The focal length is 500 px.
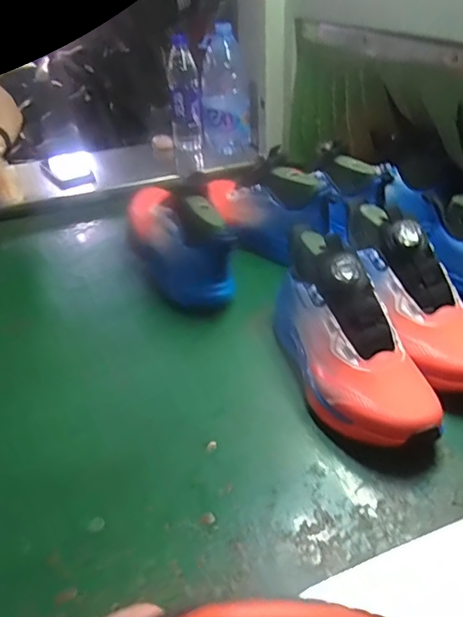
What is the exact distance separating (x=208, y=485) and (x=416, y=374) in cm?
22.3

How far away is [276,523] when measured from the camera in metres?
0.418

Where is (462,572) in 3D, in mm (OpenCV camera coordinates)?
(162, 186, 348)

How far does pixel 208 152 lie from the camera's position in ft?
3.812

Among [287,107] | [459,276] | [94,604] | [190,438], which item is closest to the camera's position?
[94,604]

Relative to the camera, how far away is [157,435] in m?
0.503

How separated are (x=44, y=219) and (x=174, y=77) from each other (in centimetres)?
44.8

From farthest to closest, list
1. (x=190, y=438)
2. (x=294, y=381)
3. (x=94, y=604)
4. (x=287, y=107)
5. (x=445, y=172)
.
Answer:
(x=287, y=107), (x=445, y=172), (x=294, y=381), (x=190, y=438), (x=94, y=604)

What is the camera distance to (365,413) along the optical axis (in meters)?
0.453

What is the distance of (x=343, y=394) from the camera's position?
47.6cm

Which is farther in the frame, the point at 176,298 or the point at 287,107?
the point at 287,107

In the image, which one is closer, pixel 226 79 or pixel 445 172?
pixel 445 172

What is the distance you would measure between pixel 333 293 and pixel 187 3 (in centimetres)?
128.8

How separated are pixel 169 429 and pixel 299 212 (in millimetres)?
377

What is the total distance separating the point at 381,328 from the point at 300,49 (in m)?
0.681

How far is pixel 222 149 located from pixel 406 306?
73.1 cm

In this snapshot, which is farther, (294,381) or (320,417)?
(294,381)

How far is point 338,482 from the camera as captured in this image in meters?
0.445

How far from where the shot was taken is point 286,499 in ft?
1.427

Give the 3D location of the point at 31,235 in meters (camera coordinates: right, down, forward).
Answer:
(-0.366, -0.134, 0.908)

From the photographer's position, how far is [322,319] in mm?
513

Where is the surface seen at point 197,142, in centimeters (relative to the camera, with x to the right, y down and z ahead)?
(-7.9, -38.9, 116.0)

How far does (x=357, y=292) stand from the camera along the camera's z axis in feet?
1.609
